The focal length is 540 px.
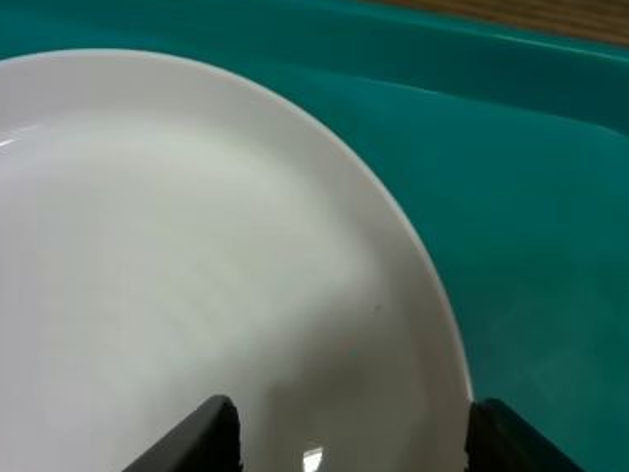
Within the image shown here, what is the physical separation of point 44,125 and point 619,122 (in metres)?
0.154

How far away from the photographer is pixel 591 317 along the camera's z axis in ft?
0.408

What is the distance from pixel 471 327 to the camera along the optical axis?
0.128 metres

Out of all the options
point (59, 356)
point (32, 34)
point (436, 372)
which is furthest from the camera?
point (32, 34)

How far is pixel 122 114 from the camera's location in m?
0.148

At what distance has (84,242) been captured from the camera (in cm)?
14.5

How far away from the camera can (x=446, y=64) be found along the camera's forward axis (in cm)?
14.4

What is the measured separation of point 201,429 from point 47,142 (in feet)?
0.348

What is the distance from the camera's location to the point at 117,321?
13.8 cm

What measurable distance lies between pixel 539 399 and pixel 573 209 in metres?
0.048

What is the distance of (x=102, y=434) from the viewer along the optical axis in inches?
5.18

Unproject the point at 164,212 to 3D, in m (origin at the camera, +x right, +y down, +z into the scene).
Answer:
(-0.039, -0.006, 0.143)

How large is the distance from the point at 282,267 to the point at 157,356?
0.122 ft

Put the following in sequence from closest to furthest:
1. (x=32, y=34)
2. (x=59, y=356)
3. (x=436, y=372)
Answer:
(x=436, y=372)
(x=59, y=356)
(x=32, y=34)

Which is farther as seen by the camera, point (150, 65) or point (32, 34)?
point (32, 34)

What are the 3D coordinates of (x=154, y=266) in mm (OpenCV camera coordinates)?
(-40, 8, 141)

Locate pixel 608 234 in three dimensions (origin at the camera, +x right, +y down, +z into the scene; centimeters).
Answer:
(7.3, 0.0, 13.0)

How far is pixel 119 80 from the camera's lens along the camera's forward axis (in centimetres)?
14.3

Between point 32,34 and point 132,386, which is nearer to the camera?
point 132,386

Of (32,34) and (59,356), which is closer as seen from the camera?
(59,356)

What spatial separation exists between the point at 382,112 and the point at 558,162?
49 millimetres

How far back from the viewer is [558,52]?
0.435 feet
